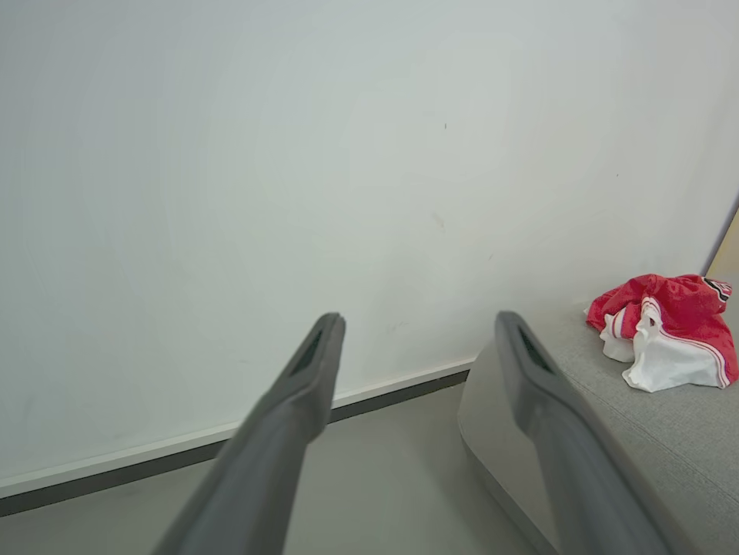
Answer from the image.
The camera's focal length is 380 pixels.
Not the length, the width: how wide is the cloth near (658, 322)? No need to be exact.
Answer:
Somewhere near 18 cm.
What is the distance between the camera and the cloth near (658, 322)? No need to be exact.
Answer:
The depth is 46 cm.
